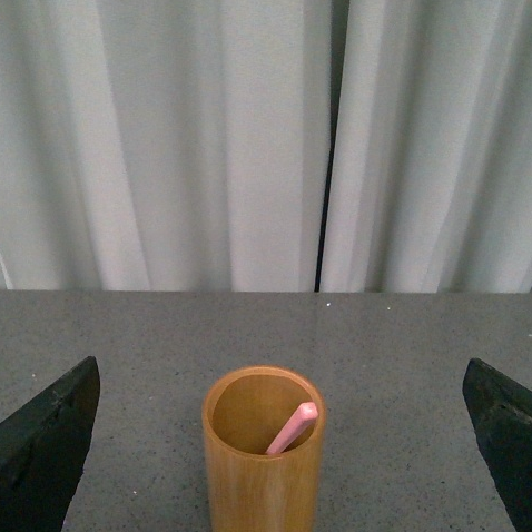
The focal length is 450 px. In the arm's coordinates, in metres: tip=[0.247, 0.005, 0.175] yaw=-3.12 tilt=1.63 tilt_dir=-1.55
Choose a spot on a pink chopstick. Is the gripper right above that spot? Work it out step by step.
Pink chopstick: pixel (304, 417)
Where the gripper would land: below the image
Gap right in the image ~ 0.019 m
Gap up in the image ~ 0.066 m
Image right, in the arm's axes = (cos(yaw), sin(yaw)) = (cos(-3.12), sin(-3.12)) = (-1.000, -0.022)
Image up, in the arm's axes = (-sin(yaw), cos(yaw)) = (0.022, -1.000)
Move = gap right * image right + gap up * image up = 0.019 * (-1.000, -0.022) + 0.066 * (0.022, -1.000) = (-0.018, -0.066) m
Goal = tip + move = (0.247, 0.005) + (-0.018, -0.066) = (0.229, -0.061) m
Distance to move = sqrt((-0.018)**2 + (-0.066)**2) = 0.068 m
Lined up (within 0.02 m)? 0.068 >= 0.02, so no
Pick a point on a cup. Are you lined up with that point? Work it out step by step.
Cup: pixel (259, 492)
Where the gripper would land: below the image
Gap right in the image ~ 0.001 m
Gap up in the image ~ 0.097 m
Image right, in the arm's axes = (cos(yaw), sin(yaw)) = (cos(-3.12), sin(-3.12)) = (-1.000, -0.022)
Image up, in the arm's axes = (-sin(yaw), cos(yaw)) = (0.022, -1.000)
Move = gap right * image right + gap up * image up = 0.001 * (-1.000, -0.022) + 0.097 * (0.022, -1.000) = (0.001, -0.097) m
Goal = tip + move = (0.247, 0.005) + (0.001, -0.097) = (0.248, -0.092) m
Distance to move = sqrt(0.001**2 + (-0.097)**2) = 0.097 m
Lined up (within 0.02 m)? 0.097 >= 0.02, so no
